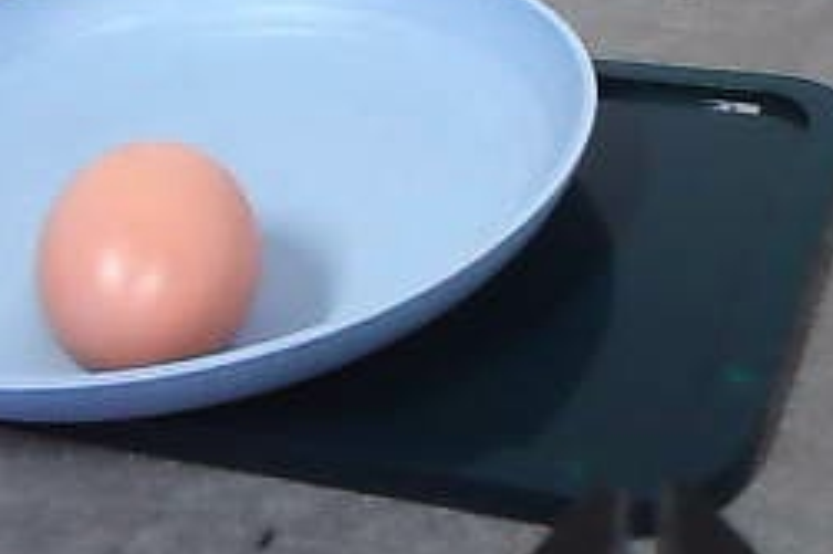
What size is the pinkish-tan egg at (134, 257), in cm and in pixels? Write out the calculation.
Actual size ~ 4.3 cm
Edges: (38, 257), (260, 257)
Size in the image = 260 - 38 = 222 px
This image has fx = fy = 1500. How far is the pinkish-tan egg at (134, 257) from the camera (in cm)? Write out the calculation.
Distance from the camera = focal length * actual size / size in the image = 1500 * 4.3 / 222 = 29.1 cm
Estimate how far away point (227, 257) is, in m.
0.30
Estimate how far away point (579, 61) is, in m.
0.37
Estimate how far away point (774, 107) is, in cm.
40.1
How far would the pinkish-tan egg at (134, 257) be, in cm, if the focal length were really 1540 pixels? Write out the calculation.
Distance from the camera = focal length * actual size / size in the image = 1540 * 4.3 / 222 = 29.8 cm
